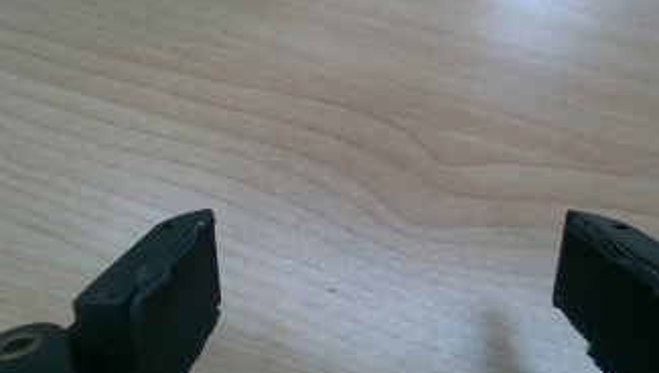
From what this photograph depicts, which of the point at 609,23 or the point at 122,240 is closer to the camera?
the point at 122,240

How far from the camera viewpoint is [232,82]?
0.573 feet

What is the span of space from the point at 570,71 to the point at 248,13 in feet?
0.437

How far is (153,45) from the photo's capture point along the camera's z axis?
18.9cm

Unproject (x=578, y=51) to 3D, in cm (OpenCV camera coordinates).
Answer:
(9.7, -5.2, 16.9)

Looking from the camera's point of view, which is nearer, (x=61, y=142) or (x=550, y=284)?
(x=550, y=284)

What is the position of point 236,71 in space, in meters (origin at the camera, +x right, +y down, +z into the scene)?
(-0.036, -0.045, 0.177)

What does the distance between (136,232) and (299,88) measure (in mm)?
77

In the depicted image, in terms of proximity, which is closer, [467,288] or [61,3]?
[467,288]

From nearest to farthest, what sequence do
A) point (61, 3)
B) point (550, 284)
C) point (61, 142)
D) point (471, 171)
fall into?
1. point (550, 284)
2. point (471, 171)
3. point (61, 142)
4. point (61, 3)

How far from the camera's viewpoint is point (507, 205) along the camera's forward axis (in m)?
0.138

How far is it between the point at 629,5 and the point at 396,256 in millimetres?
149

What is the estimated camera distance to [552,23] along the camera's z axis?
0.582 ft

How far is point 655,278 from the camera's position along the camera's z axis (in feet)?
0.220

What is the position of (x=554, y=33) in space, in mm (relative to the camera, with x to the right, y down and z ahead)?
(90, -61, 175)

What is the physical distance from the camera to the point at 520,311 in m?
0.121

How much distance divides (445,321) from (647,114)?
107 mm

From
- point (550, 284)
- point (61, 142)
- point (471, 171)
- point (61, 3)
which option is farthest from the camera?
point (61, 3)

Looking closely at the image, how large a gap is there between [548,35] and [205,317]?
0.543 ft

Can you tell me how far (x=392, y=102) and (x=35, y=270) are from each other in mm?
131

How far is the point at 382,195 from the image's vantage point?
0.473 feet

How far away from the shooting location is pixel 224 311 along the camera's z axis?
0.129 metres

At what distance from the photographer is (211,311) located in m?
0.093
